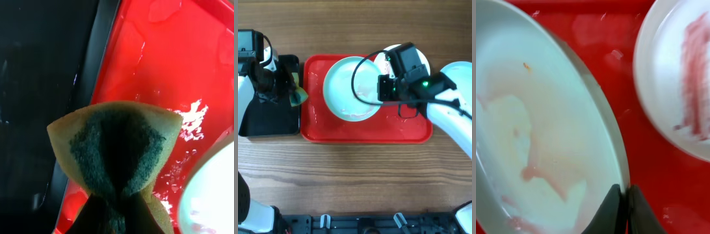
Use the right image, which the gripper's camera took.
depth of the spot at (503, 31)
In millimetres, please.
134 millimetres

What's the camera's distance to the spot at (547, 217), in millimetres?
155 millimetres

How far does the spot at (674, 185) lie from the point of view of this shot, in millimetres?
204 millimetres

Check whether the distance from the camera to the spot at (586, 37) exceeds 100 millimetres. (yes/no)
yes

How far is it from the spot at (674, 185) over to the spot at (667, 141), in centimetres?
4.5 centimetres

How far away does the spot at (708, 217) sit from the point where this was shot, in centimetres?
19.1 centimetres

